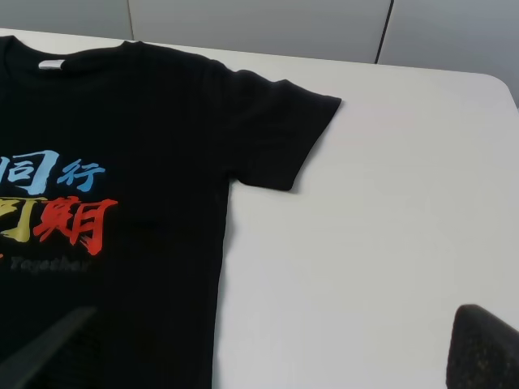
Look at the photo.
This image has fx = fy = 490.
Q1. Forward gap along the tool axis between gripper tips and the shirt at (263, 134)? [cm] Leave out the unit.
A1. 43.8

